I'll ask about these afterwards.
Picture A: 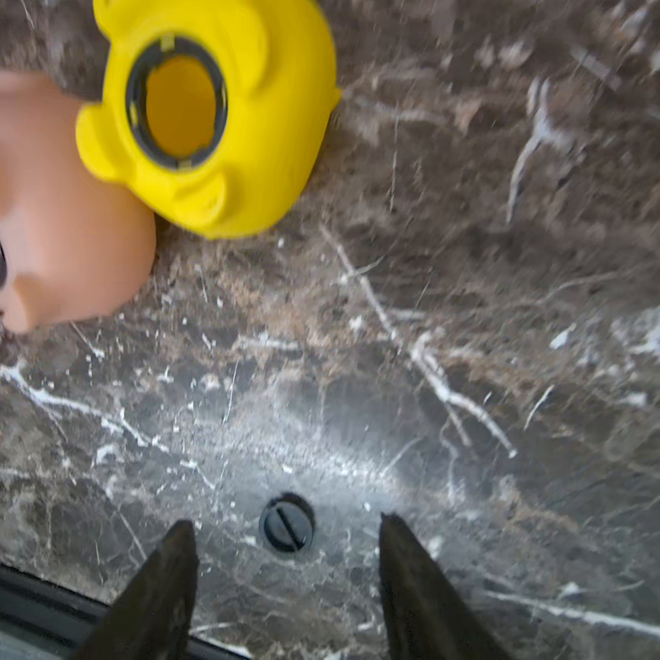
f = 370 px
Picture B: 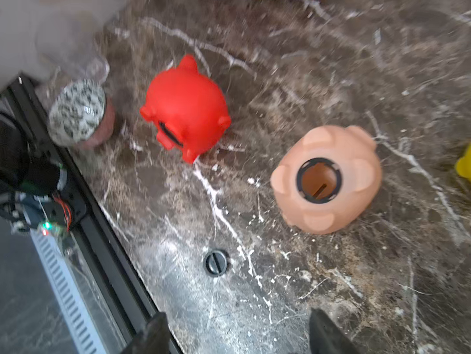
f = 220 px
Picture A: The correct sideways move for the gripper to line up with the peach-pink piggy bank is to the left.
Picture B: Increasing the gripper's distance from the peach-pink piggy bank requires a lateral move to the left.
